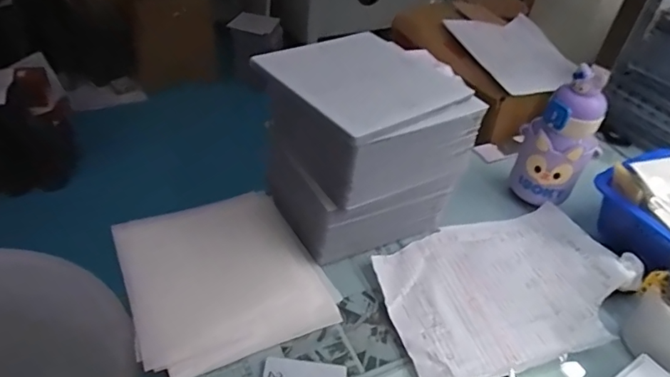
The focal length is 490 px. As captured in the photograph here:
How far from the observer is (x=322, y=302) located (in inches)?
21.64

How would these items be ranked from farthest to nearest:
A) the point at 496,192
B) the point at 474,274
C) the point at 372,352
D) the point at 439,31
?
the point at 439,31
the point at 496,192
the point at 474,274
the point at 372,352

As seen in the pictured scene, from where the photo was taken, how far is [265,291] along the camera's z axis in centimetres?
56.4

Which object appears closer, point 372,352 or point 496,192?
point 372,352

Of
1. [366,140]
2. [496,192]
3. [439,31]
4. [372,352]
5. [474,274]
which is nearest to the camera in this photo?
[366,140]

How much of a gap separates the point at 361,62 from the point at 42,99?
1471mm

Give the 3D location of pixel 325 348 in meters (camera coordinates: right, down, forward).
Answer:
(-0.010, 0.165, 0.514)

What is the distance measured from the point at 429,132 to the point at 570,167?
0.832 feet

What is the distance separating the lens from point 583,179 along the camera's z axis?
30.04 inches

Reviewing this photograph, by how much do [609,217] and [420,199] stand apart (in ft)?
0.914

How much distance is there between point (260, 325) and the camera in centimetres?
52.5

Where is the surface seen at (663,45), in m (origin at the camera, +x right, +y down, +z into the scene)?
(0.544, -0.236, 0.815)

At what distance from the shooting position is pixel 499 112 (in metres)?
0.880

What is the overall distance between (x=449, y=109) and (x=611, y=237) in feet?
1.086

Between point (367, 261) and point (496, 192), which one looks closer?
point (367, 261)

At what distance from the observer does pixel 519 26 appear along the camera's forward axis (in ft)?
3.527

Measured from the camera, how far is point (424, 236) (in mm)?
647

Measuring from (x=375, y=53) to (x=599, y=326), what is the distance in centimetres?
39.9

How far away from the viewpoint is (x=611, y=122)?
900 millimetres

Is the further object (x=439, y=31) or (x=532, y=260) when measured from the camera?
(x=439, y=31)

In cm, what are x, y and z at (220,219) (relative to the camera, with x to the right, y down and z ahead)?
(-14.4, 3.9, 62.3)

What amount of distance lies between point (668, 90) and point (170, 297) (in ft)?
2.757

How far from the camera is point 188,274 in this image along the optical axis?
0.563m
